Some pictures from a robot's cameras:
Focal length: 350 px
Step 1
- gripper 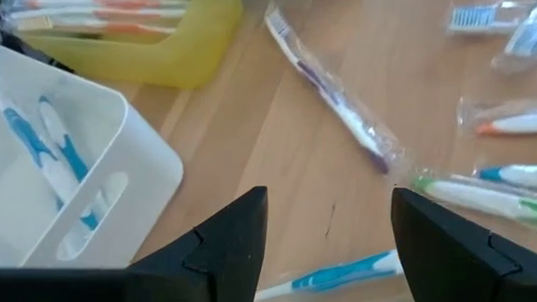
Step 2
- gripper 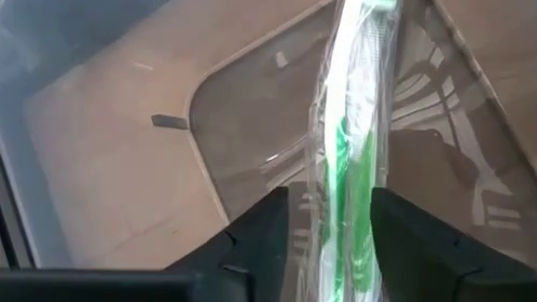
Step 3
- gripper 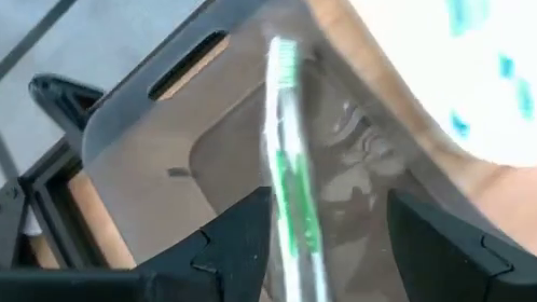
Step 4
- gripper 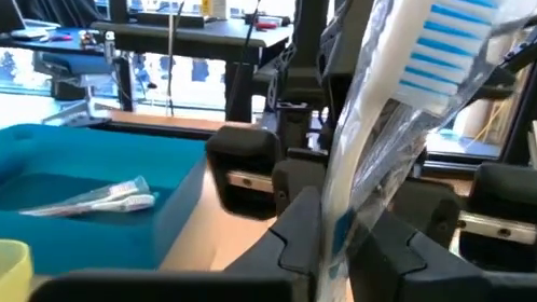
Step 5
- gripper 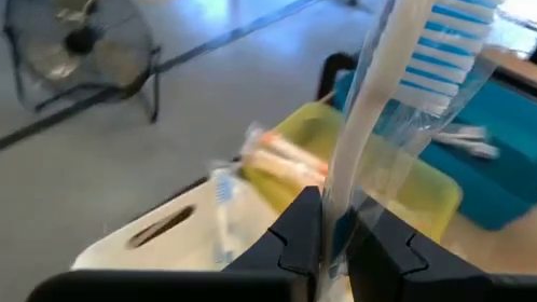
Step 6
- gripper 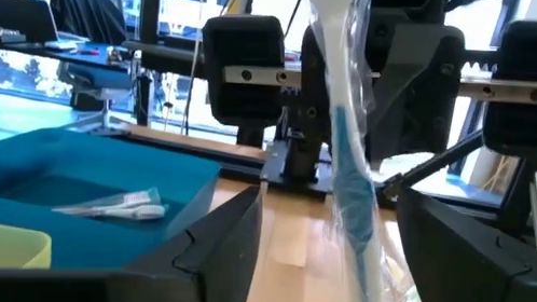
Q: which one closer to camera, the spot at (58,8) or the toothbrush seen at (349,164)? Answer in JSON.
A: {"answer": "toothbrush seen at (349,164)"}
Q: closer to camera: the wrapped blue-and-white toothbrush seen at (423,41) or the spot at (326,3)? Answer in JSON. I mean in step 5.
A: {"answer": "wrapped blue-and-white toothbrush seen at (423,41)"}
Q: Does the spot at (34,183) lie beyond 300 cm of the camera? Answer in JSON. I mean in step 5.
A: {"answer": false}
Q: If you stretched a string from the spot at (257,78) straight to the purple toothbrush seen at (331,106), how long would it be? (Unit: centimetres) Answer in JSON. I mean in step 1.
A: {"answer_cm": 7.8}
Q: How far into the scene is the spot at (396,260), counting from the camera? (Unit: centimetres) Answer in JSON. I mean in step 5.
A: {"answer_cm": 6.1}
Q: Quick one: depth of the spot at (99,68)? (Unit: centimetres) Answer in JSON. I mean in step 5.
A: {"answer_cm": 153.6}
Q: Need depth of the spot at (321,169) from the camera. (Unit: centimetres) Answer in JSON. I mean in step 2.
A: {"answer_cm": 10.9}
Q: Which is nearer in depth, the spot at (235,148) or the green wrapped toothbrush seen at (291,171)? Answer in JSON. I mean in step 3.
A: {"answer": "green wrapped toothbrush seen at (291,171)"}
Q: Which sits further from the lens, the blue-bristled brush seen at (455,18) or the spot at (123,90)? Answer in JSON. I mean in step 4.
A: {"answer": "spot at (123,90)"}
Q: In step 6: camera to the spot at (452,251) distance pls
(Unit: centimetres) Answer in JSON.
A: {"answer_cm": 7.2}
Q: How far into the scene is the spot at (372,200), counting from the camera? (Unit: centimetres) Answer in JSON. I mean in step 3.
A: {"answer_cm": 21.2}
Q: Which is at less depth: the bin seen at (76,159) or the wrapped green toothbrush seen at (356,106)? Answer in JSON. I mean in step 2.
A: {"answer": "wrapped green toothbrush"}
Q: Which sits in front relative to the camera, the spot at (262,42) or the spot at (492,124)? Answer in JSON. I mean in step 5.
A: {"answer": "spot at (492,124)"}
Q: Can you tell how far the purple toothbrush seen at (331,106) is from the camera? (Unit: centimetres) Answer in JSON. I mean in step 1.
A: {"answer_cm": 26.1}
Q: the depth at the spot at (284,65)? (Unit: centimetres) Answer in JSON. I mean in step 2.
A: {"answer_cm": 15.4}
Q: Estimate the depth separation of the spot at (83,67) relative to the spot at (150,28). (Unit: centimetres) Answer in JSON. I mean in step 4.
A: {"answer_cm": 172.4}
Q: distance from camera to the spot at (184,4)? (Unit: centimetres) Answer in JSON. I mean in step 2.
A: {"answer_cm": 17.3}
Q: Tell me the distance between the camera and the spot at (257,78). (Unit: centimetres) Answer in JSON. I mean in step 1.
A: {"answer_cm": 30.4}
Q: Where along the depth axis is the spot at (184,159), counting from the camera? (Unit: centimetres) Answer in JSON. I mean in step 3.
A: {"answer_cm": 26.0}
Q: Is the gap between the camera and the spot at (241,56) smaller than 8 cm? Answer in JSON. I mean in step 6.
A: {"answer": false}
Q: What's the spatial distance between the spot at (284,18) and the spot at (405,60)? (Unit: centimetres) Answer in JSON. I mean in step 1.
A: {"answer_cm": 12.4}
